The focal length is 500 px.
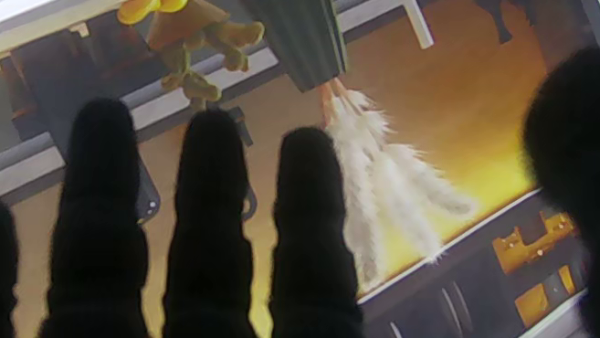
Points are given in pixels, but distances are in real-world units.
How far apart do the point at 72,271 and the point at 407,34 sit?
0.746 metres

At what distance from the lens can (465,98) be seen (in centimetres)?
81.3

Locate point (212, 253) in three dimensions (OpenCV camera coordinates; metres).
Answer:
(-0.019, 0.018, 0.103)

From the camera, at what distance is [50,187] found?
0.550m

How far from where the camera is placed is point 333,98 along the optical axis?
72.4 centimetres

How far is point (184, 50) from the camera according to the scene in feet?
2.054

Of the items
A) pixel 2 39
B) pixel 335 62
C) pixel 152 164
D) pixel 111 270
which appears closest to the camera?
pixel 111 270

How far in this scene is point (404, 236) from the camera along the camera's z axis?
0.777m

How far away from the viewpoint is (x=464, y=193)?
813 mm

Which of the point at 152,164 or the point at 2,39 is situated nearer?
the point at 2,39

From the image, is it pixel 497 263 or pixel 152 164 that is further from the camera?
pixel 497 263

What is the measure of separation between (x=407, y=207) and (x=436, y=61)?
0.225m

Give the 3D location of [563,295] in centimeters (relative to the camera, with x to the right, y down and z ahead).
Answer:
(41.5, 20.4, 88.8)

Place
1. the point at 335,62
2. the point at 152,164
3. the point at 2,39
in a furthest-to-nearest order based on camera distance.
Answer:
the point at 335,62 > the point at 152,164 > the point at 2,39

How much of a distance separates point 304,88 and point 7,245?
0.617 m

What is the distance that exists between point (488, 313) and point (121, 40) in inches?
26.69

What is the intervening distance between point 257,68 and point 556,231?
55.9 centimetres

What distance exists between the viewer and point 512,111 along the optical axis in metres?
0.850

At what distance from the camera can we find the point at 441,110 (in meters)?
0.796

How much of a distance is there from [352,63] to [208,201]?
0.655 m

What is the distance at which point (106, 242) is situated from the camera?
0.092 meters

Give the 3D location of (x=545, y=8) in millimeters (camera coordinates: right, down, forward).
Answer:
(388, -259, 875)
